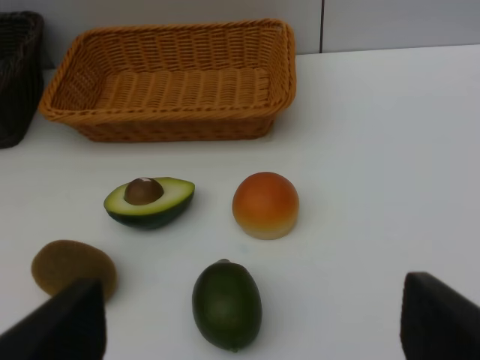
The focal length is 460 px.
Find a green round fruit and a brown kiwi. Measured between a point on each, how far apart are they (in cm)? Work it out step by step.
Green round fruit: pixel (226, 301), depth ≈ 35.2 cm
Brown kiwi: pixel (71, 265), depth ≈ 39.7 cm
Offset across the image ≈ 13.6 cm
Depth offset = 39.7 - 35.2 = 4.5 cm
Total distance = √(offset across the image² + depth offset²) = √(13.6² + 4.5²) = 14.3 cm
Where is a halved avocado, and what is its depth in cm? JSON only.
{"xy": [151, 201], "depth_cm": 44.9}
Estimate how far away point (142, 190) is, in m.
0.449
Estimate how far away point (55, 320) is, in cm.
9.4
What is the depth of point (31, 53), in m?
0.589
